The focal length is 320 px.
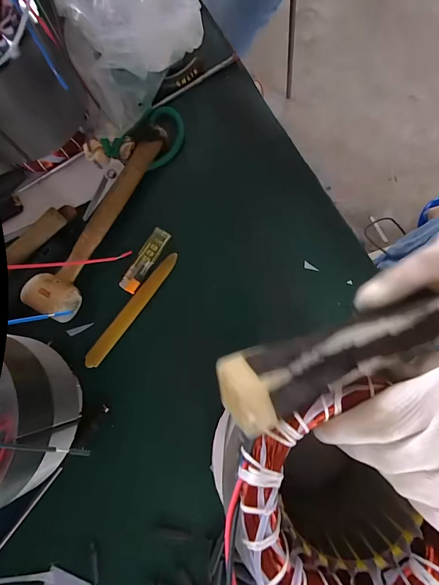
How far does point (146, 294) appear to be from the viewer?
393 mm

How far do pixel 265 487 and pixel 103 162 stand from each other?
0.410m

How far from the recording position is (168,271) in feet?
1.311

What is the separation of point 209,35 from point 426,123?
3.658 ft

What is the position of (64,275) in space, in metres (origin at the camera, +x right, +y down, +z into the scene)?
(-0.178, -0.019, 0.371)

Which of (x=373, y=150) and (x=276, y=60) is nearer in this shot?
(x=373, y=150)

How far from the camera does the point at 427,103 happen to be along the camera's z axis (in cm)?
129.9

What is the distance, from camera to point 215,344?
0.418m

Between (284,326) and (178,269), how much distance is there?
15.1 cm

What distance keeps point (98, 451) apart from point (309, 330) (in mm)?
276

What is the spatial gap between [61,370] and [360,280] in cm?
35.2

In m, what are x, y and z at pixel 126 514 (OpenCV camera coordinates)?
(-0.097, 0.231, 0.337)

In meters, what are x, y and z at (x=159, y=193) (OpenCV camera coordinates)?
(-0.074, -0.123, 0.401)

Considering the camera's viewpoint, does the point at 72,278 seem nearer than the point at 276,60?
Yes

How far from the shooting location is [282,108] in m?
1.381

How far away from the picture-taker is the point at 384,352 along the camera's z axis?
0.578 ft

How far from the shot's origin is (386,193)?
124.1 cm

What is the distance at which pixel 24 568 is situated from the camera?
33.1 centimetres

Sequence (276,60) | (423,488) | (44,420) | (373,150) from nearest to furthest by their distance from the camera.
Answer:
(423,488) < (44,420) < (373,150) < (276,60)

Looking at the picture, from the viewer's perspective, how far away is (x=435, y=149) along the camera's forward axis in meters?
1.184

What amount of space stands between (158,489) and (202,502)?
0.050 m

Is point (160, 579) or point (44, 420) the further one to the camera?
point (160, 579)

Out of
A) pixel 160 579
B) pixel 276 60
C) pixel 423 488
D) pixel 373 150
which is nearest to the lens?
pixel 423 488
